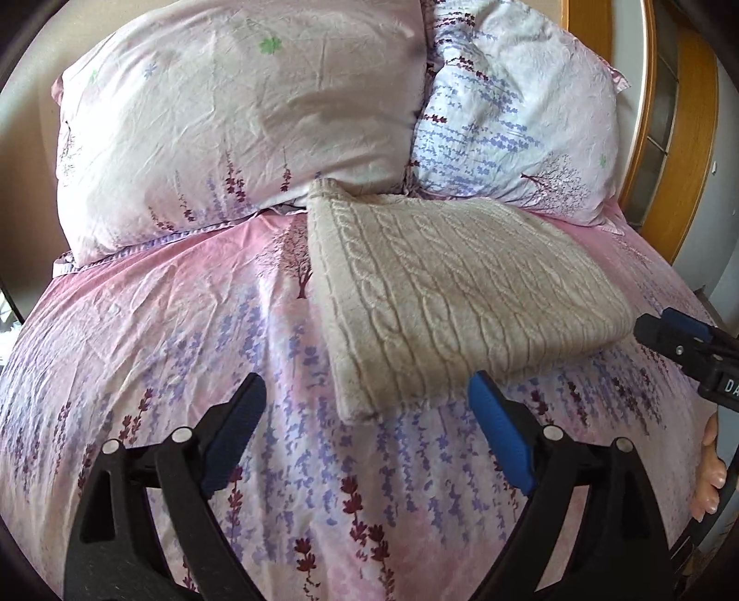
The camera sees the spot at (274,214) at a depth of 30.7 centimetres.
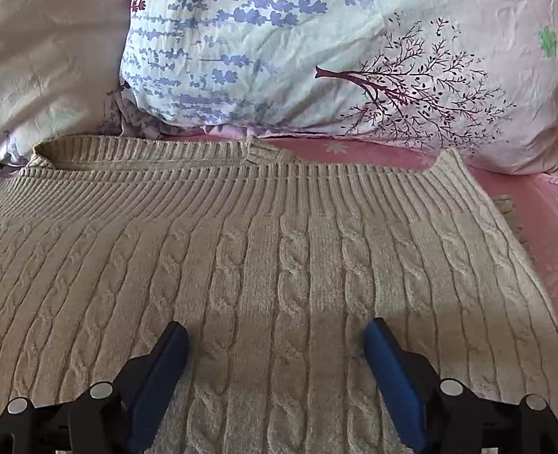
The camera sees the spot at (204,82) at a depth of 18.8 centimetres.
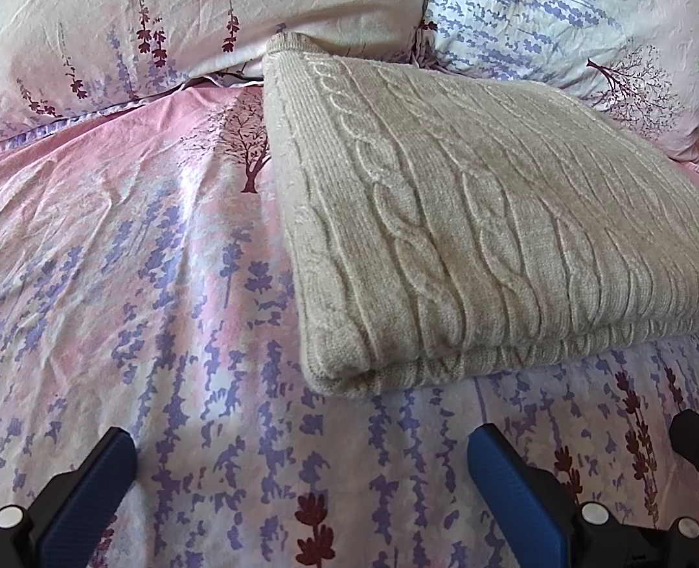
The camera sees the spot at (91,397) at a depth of 10.8 centimetres.
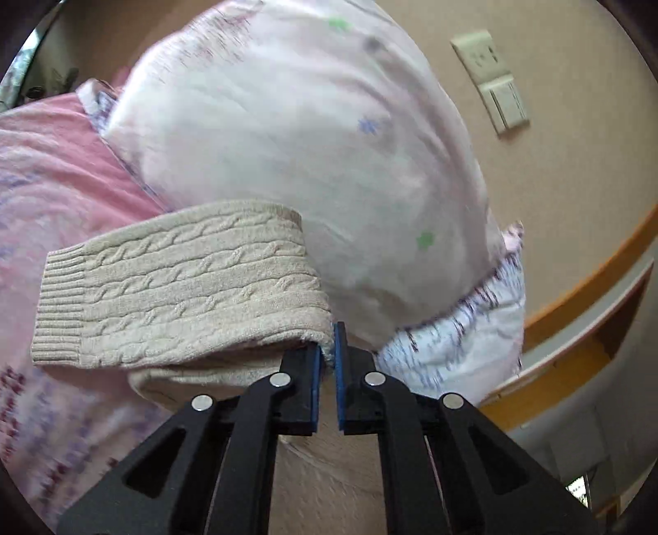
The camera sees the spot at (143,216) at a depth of 18.3 centimetres.
